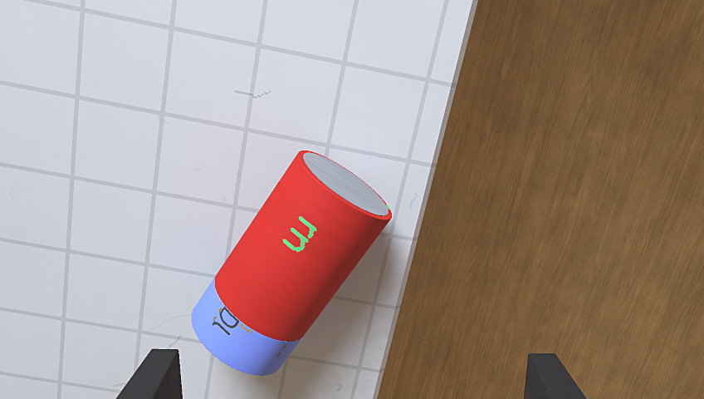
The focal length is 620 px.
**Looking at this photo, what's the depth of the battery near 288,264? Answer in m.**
It's roughly 0.171 m from the lens.

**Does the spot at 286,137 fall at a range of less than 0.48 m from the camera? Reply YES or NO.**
YES

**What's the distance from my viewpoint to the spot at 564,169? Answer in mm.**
1001 mm, roughly.

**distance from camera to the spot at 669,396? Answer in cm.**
Roughly 114.6 cm from the viewpoint.

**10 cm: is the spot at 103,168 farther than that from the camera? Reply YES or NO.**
YES

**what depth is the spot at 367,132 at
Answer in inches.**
Its depth is about 7.6 in.

